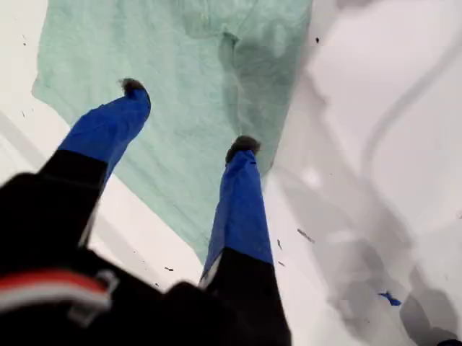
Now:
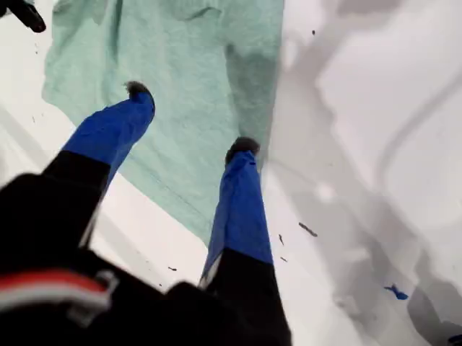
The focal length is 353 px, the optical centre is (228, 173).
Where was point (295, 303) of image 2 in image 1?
[291, 305]
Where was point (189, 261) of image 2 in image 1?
[186, 261]
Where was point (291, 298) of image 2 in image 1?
[287, 301]
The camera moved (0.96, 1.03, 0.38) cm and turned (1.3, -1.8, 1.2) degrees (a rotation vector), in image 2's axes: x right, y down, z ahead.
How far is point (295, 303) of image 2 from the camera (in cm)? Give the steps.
Same point in image 1: (291, 305)
Lens distortion: small
With the camera's turn undone = (291, 305) rotated by (-1.3, 1.8, -1.2) degrees = (306, 314)
Shift in x = 306 - 295 = 11 px
Pixels from centre = 306 - 228 = 78 px
Depth = (focal length * move right - pixels from centre * move ahead) / shift = (353 * 0.96 - 78 * 0.38) / 11 = (338.88 - 29.64) / 11 = 309.24 / 11 = 28.1 cm
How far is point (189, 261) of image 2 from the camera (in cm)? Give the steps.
Same point in image 1: (186, 261)
Lens distortion: small
With the camera's turn undone = (186, 261) rotated by (-1.3, 1.8, -1.2) degrees = (199, 270)
Shift in x = 199 - 189 = 10 px
Pixels from centre = 199 - 228 = -29 px
Depth = (focal length * move right - pixels from centre * move ahead) / shift = (353 * 0.96 - (-29) * 0.38) / 10 = (338.88 - (-11.02)) / 10 = 349.9 / 10 = 35.0 cm
